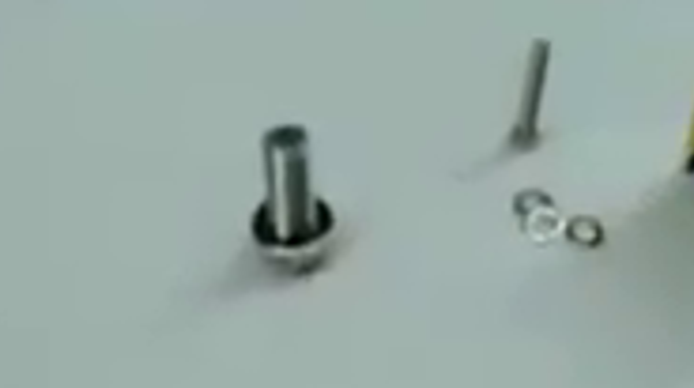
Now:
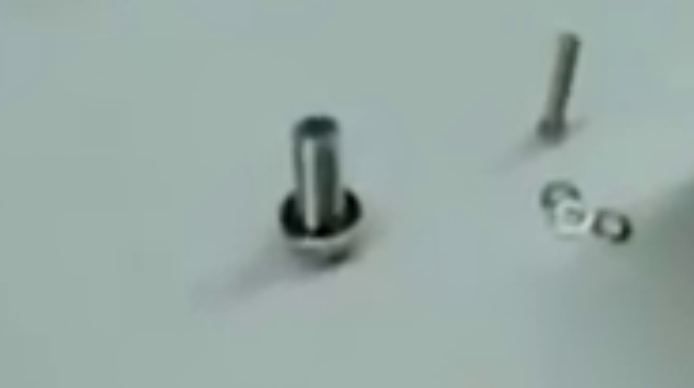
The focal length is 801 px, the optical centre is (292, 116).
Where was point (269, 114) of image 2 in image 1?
[239, 124]
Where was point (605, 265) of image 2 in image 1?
[579, 270]
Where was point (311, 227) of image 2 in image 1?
[283, 236]
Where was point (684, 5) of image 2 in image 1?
[658, 10]
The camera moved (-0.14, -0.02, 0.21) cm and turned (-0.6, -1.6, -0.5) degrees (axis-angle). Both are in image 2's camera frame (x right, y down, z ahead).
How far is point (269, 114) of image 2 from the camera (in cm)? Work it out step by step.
Same point in image 1: (239, 124)
Lens distortion: small
With the camera's turn undone = (239, 124) rotated by (0.6, 1.6, 0.5) degrees = (261, 115)
Disparity in x = 261 - 269 = -8 px, too small to triangulate
Depth by eye: about 41.9 cm
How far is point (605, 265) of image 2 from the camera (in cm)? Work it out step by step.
Same point in image 1: (579, 270)
Lens distortion: too large to triangulate
Depth by eye: about 33.4 cm
